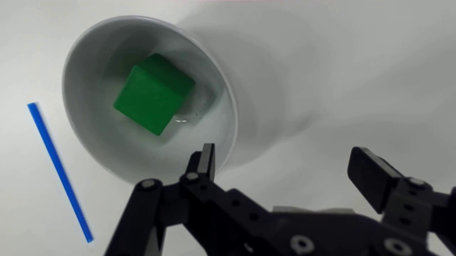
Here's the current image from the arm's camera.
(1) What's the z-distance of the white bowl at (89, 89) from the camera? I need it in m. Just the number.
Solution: 0.229
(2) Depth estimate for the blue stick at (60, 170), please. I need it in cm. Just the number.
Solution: 35.9
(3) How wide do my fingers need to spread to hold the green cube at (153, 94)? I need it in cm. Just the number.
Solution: 5.3
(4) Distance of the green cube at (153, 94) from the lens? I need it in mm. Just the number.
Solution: 224
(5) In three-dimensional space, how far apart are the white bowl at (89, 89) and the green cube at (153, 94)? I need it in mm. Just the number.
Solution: 62
